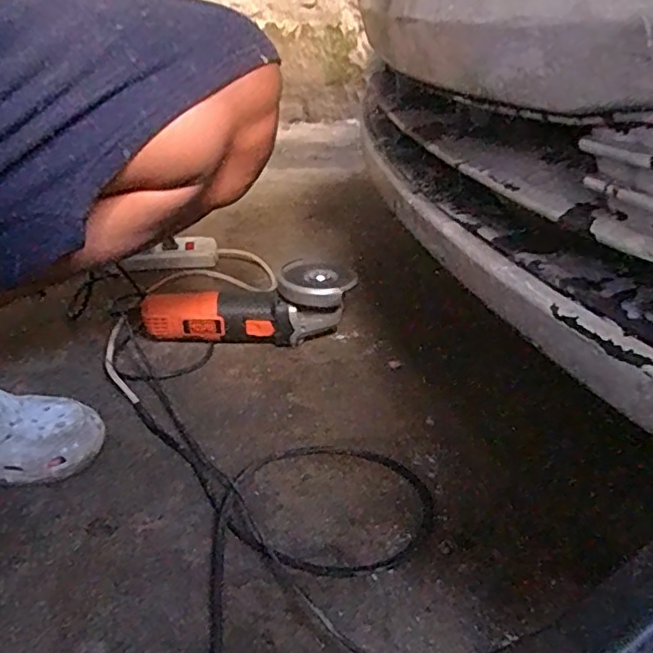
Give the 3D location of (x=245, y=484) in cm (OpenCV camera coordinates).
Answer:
(-8.1, 16.0, 56.9)

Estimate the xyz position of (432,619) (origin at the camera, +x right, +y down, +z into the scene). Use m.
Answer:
(0.084, 0.235, 0.437)

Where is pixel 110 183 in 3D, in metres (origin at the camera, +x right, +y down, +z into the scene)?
(-0.161, -0.101, 0.462)

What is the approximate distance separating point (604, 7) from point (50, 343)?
2.374ft

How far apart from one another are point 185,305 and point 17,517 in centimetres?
33.8

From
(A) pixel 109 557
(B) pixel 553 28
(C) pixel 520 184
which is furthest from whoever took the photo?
(A) pixel 109 557

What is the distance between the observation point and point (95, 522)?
538 millimetres

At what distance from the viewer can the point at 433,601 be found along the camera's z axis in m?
0.451

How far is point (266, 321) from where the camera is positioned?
0.786m

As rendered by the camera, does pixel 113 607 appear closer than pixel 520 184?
No

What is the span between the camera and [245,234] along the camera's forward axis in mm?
1238

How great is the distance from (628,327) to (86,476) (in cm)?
52.0

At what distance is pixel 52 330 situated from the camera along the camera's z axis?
2.618 feet

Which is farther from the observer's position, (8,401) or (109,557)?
(8,401)

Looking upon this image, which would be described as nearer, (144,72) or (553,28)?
(553,28)

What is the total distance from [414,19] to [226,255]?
0.656 metres

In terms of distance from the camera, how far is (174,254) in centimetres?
104.6

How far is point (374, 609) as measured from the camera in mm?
449

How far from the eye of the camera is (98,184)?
0.456m

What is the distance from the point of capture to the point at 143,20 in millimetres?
458

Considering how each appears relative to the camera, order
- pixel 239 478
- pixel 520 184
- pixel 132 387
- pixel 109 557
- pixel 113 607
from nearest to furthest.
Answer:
pixel 520 184
pixel 113 607
pixel 109 557
pixel 239 478
pixel 132 387

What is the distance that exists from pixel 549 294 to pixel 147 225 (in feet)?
1.091

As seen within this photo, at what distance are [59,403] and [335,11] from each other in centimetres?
190.2
